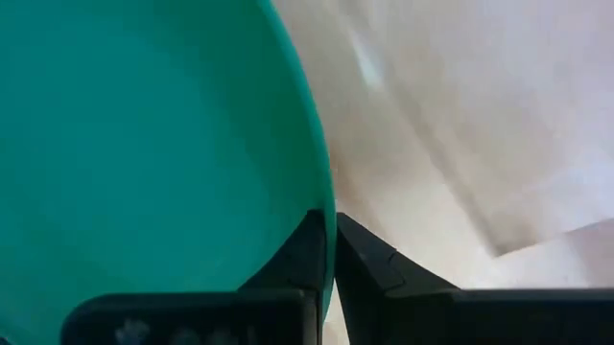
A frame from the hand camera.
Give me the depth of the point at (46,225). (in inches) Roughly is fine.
6 in or so.
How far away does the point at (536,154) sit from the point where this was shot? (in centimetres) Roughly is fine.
Close to 11 cm.
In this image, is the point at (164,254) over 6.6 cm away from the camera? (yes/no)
yes
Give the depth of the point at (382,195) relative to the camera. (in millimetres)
About 134 mm.
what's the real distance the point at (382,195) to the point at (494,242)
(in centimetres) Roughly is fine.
About 5 cm, straight-line.
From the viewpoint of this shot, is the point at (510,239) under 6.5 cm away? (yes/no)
no
